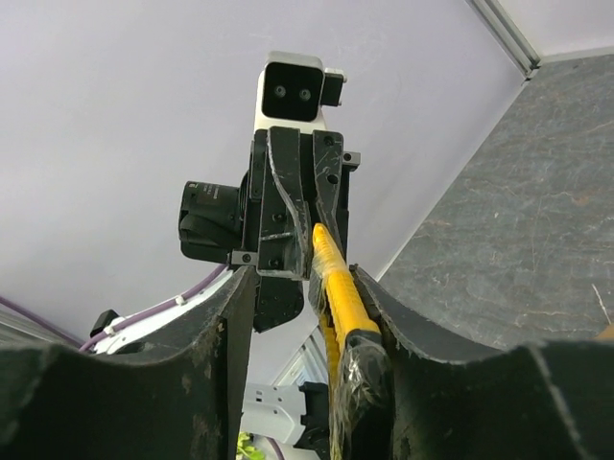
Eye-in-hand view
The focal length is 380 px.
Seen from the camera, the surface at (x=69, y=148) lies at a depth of 62.6 cm.
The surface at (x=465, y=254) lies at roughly 63.6 cm from the camera.
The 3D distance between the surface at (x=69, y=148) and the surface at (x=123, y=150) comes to 8.4 cm.
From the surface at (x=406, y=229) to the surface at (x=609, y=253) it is 38.7 cm.
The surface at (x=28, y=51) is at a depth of 57.0 cm.
